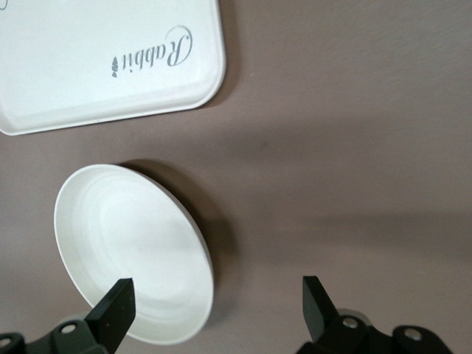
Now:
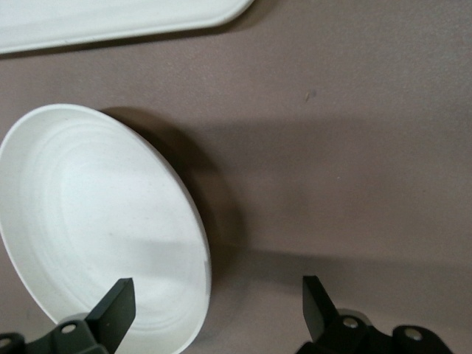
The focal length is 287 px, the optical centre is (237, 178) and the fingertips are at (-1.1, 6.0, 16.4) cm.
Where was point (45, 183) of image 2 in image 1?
[88, 216]
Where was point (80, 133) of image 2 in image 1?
[111, 180]
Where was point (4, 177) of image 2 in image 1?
[60, 216]
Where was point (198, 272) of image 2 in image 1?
[204, 271]
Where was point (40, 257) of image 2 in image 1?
[90, 272]
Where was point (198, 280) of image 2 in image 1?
[205, 277]
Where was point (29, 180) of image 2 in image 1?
[77, 215]
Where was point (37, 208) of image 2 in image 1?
[84, 235]
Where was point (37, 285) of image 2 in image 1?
[90, 293]
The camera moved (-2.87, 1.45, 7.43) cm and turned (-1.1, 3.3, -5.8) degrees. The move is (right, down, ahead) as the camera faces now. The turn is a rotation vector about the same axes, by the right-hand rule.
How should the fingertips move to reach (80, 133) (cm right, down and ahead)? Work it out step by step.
Match in image 1: (111, 180)
Lens distortion: small
With the camera's turn undone = (111, 180) rotated by (1.1, -3.3, 5.8) degrees = (91, 161)
Shift in y = 161 − 133 = 28 px
Pixels from centre = 161 − 178 = -17 px
Depth = (focal length × move down − pixels from centre × move ahead) ÷ shift = (287 × 1.45 − (-17) × 7.43) ÷ 28 = (416.15 − (-126.31)) ÷ 28 = 542.46 ÷ 28 = 19.4 cm
Right of the camera ≈ -10.8 cm
Down from the camera ≈ -3.0 cm
From the fingertips = (right, down, depth) − fingertips = (-10.8, -3.0, 19.4) − (-1.1, 6.0, 16.4) = (-9.7, -9.0, 3.0) cm
Between the fingers? no
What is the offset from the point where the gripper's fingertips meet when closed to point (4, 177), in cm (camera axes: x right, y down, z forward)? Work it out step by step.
Match in image 1: (60, 216)
Lens distortion: small
With the camera's turn undone = (60, 216) rotated by (1.1, -3.3, 5.8) degrees = (34, 192)
Shift in x = 34 − 4 = 30 px
Pixels from centre = 34 − 237 = -203 px
Depth = (focal length × move right − pixels from centre × move ahead) ÷ shift = (287 × (-2.87) − (-203) × 7.43) ÷ 30 = (-823.69 − (-1508.29)) ÷ 30 = 684.6 ÷ 30 = 22.8 cm
Right of the camera ≈ -18.8 cm
Down from the camera ≈ -0.1 cm
From the fingertips = (right, down, depth) − fingertips = (-18.8, -0.1, 22.8) − (-1.1, 6.0, 16.4) = (-17.7, -6.1, 6.4) cm
Between the fingers? no
